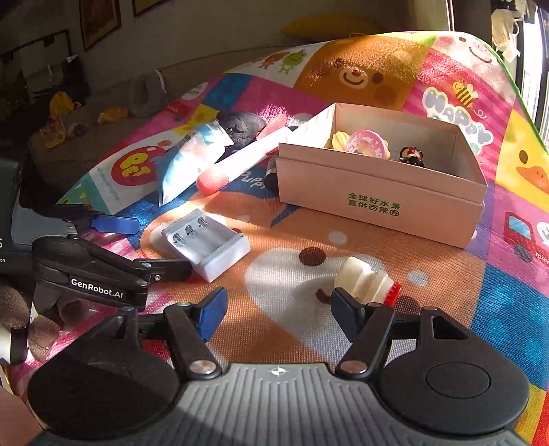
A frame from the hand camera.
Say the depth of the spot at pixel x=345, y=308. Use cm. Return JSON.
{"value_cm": 11.0}
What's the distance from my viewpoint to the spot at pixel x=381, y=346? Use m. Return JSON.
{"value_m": 0.065}
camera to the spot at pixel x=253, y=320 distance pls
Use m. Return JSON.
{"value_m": 0.169}
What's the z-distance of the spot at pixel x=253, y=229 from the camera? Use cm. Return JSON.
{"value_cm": 24.5}
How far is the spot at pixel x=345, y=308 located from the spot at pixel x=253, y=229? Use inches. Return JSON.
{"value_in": 5.9}
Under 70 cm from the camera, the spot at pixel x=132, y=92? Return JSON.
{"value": false}
